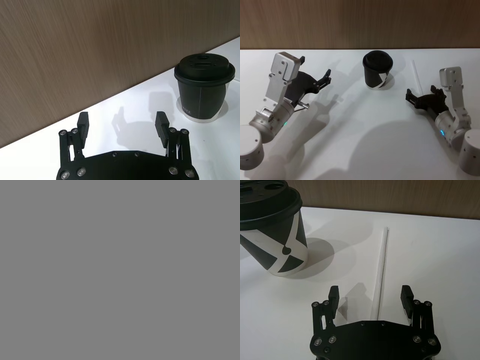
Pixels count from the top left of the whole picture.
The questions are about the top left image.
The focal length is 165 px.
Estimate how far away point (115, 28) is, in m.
0.362
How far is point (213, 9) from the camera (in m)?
0.475
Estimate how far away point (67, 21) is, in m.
0.312
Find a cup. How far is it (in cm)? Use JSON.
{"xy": [204, 89], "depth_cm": 24.4}
